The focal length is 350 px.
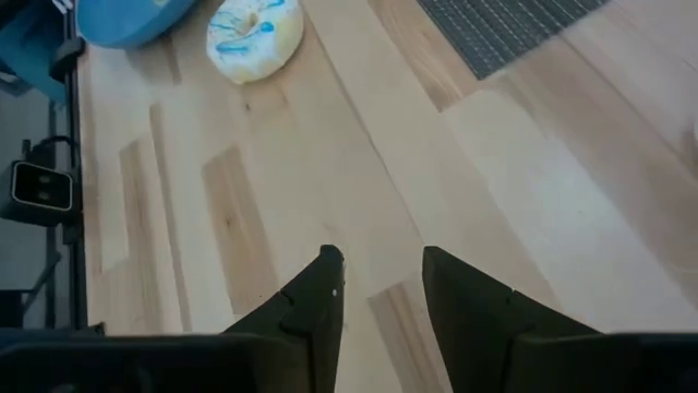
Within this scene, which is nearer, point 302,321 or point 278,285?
point 302,321

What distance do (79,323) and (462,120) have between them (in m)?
0.335

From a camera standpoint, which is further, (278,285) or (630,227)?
(278,285)

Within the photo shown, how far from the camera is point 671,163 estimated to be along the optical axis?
0.524ft

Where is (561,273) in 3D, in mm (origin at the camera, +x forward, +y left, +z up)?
(164, -99, -35)

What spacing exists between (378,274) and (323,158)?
0.086 metres

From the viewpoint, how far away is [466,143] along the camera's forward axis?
20.1 cm

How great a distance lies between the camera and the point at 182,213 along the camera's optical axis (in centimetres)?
27.7

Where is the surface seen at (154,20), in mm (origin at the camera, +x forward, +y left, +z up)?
(322, 180, 164)

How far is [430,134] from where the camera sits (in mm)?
212

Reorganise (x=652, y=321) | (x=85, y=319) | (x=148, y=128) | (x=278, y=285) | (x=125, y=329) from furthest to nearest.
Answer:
(x=148, y=128) → (x=85, y=319) → (x=125, y=329) → (x=278, y=285) → (x=652, y=321)

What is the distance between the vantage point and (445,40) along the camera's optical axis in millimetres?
226

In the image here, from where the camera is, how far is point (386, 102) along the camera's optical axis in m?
0.231

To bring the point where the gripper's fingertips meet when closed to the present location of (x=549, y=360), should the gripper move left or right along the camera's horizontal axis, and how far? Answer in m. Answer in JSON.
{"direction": "right", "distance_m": 0.017}

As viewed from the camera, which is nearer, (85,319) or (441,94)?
(441,94)

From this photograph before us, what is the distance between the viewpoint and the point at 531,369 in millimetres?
53

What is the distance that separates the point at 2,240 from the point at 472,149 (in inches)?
96.60

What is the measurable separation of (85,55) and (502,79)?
0.474m

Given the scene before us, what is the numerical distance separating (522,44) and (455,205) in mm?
103

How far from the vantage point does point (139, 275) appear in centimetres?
27.6

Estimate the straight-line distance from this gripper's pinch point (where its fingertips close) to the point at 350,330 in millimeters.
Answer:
104

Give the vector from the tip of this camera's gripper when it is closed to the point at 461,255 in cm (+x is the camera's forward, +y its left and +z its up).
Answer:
(7.5, -4.8, -1.1)

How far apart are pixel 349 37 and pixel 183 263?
0.678 feet

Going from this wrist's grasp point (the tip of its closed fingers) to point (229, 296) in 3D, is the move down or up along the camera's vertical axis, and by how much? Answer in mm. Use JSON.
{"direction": "down", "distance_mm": 47}

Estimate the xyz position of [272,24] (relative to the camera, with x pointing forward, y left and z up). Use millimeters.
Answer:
(254, 56, 125)

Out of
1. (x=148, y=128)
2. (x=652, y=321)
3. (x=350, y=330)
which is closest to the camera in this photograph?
(x=652, y=321)

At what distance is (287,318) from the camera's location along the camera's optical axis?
6.3 centimetres
